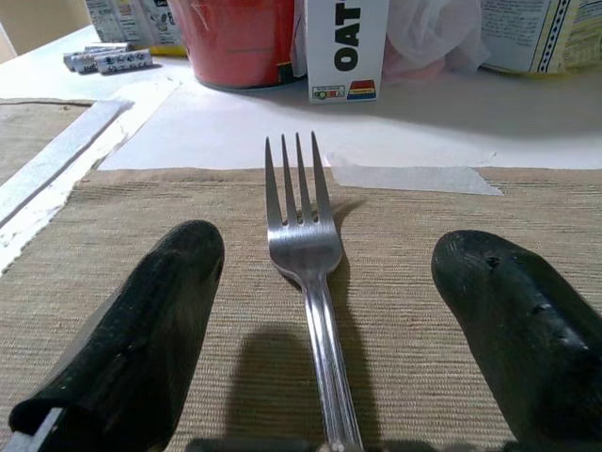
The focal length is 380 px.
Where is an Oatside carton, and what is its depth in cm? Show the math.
Position in the image: (345, 30)
Opposite edges: (306, 51), (383, 51)
Apparent span = 383 - 306 = 77 px
Real span: about 4.6 cm
Depth = focal length * real span / apparent span = 380 * 4.6 / 77 = 22.7 cm
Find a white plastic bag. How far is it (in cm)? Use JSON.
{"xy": [434, 35], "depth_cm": 23.0}
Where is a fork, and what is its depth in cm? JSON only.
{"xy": [306, 250], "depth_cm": 13.2}
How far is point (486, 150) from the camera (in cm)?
18.6
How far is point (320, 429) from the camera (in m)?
0.089
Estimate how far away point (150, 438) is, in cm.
6.3
